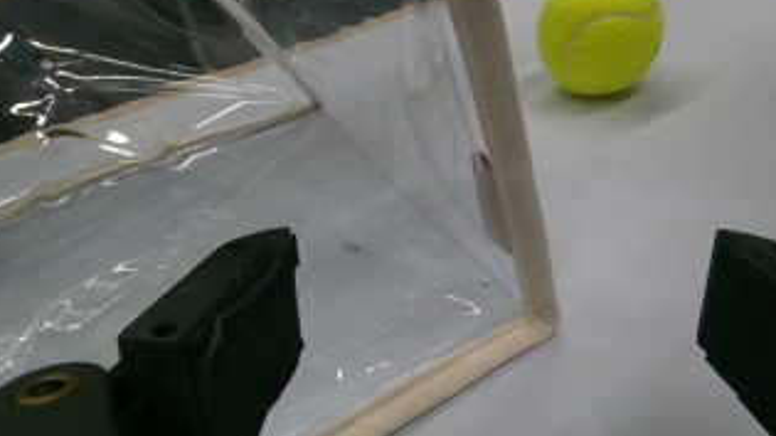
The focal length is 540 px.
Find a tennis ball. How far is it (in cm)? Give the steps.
Location: (602, 11)
Edges: (538, 29), (661, 29)
Apparent size = 661 − 538 = 123 px
Physical size ≈ 6.2 cm
Distance from the camera = focal length × physical size ÷ apparent size = 540 × 6.2 ÷ 123 = 27.2 cm
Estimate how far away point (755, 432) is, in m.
0.143
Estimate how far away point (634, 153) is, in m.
0.257
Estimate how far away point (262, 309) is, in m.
0.085
